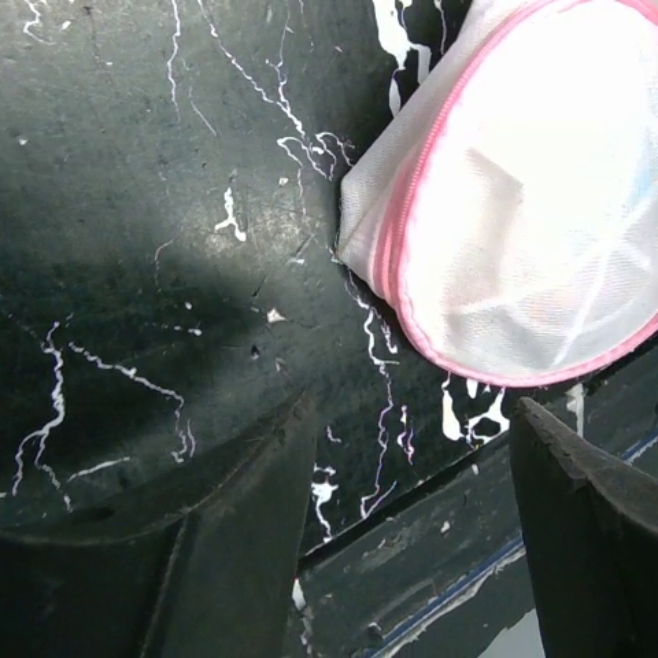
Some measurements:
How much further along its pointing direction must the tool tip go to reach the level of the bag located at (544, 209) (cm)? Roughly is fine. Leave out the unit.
8

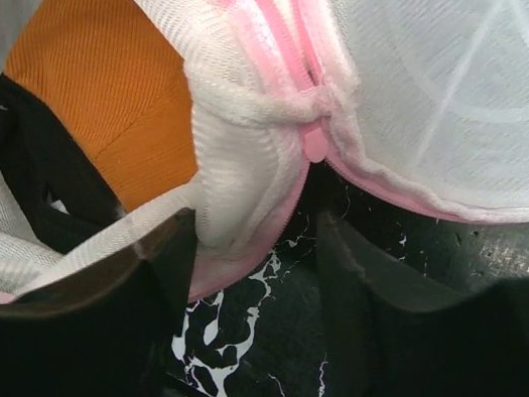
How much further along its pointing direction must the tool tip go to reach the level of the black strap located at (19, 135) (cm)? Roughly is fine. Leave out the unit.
5

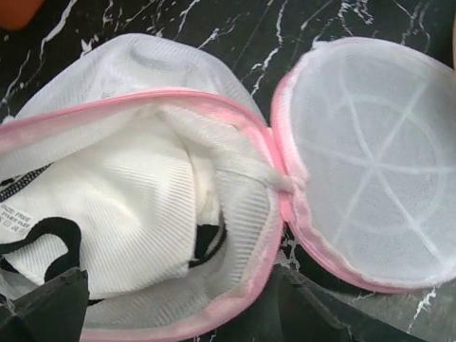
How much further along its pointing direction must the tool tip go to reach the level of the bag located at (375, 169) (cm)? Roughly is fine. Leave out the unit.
9

